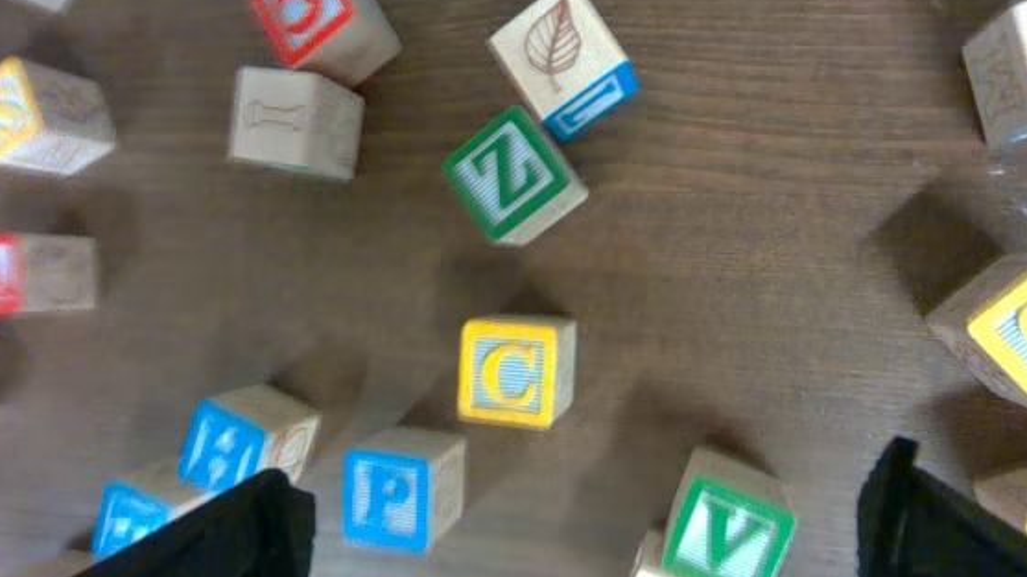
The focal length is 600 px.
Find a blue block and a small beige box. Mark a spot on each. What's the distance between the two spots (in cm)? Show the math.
Blue block: pixel (388, 485), depth ~ 19.2 cm
Small beige box: pixel (297, 115), depth ~ 19.7 cm
Gap across the image ~ 12.5 cm
Depth gap = 19.7 - 19.2 = 0.5 cm
Distance = sqrt(gap across the image**2 + depth gap**2) = sqrt(12.5**2 + 0.5**2) = 12.5 cm
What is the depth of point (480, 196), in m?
0.182
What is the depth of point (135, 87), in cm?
24.9
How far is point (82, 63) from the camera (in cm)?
25.5
